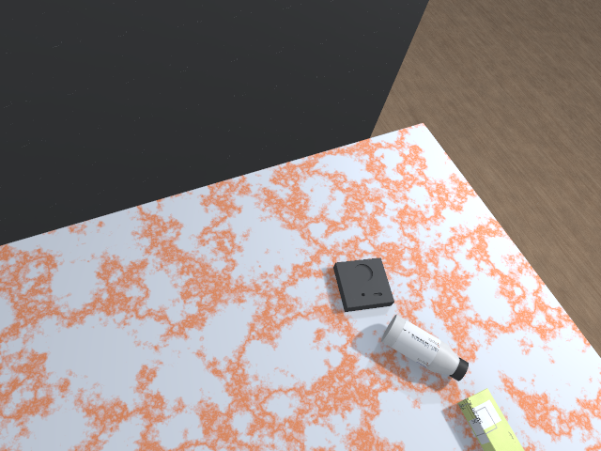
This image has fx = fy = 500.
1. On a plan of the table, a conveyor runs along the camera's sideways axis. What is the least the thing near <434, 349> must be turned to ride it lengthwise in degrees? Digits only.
29
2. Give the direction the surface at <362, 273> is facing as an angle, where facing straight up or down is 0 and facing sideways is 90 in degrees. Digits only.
1
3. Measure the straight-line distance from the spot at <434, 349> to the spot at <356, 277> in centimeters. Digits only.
15.3
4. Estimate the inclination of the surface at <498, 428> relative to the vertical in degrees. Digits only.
90
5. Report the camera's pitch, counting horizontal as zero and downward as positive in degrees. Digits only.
57
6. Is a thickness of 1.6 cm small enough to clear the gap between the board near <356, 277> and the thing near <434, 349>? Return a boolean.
True
